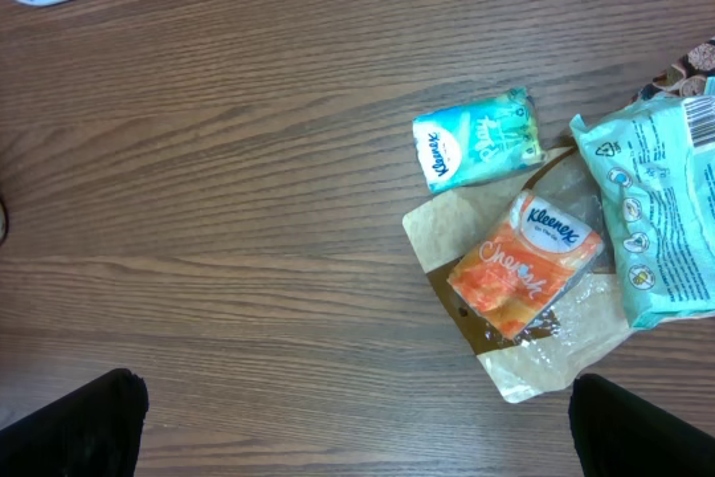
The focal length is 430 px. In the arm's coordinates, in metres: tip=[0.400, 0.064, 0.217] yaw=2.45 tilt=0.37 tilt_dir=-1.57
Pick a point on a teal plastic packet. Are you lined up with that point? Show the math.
Teal plastic packet: pixel (685, 219)
Where the gripper would land: (440, 245)
Offset right in the image ≈ 0.128 m
Offset up in the image ≈ 0.027 m
Image right, in the arm's axes = (cos(yaw), sin(yaw)) = (cos(2.45), sin(2.45)) = (-0.770, 0.638)
Image up, in the arm's axes = (-sin(yaw), cos(yaw)) = (-0.638, -0.770)
Move = offset right · image right + offset up · image up = 0.128 · (-0.770, 0.638) + 0.027 · (-0.638, -0.770) = (-0.116, 0.061) m
Target = tip + move = (0.400, 0.064) + (-0.116, 0.061) = (0.284, 0.125) m
Distance to move = √((-0.116)² + 0.061²) = 0.131 m
Lined up (within 0.02 m)? 0.131 ≥ 0.02, so no
